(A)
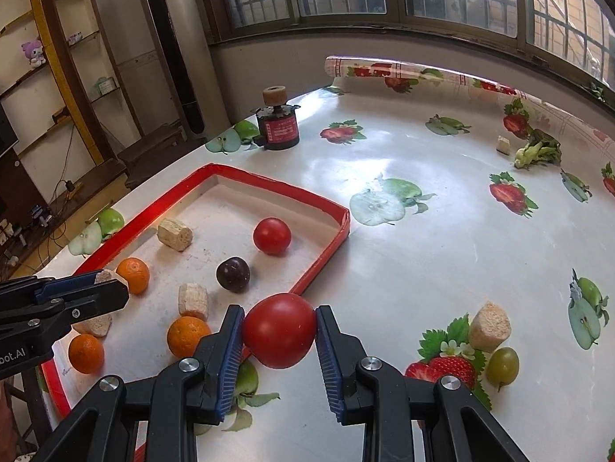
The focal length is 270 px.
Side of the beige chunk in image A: right.
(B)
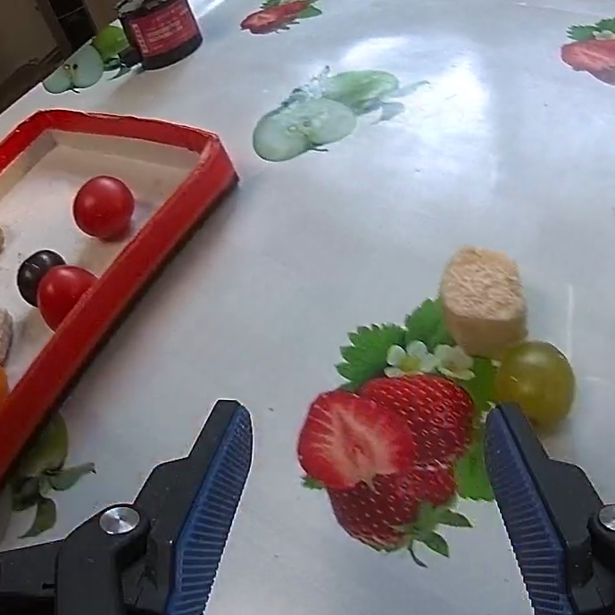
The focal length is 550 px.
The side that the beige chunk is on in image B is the right.
